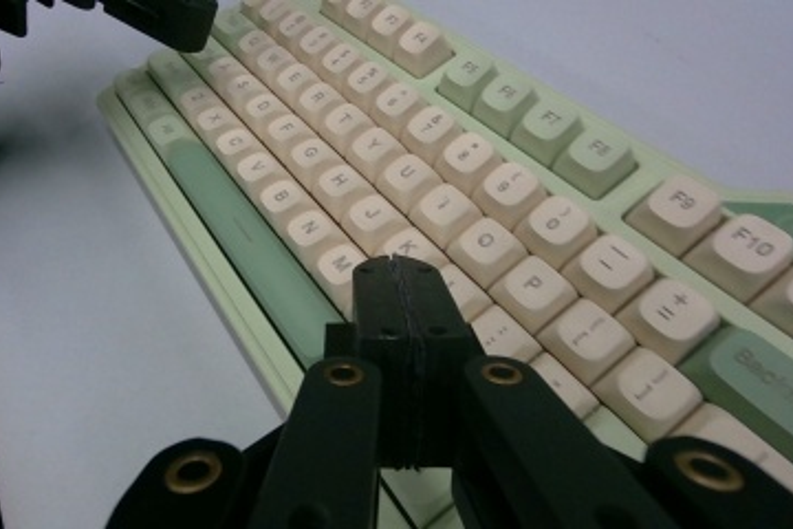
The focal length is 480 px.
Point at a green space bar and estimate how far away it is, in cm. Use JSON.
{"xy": [296, 305], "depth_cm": 14.8}
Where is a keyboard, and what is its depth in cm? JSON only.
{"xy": [335, 142], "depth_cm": 18.4}
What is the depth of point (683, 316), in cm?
11.9
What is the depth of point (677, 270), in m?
0.130
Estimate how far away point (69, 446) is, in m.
0.165
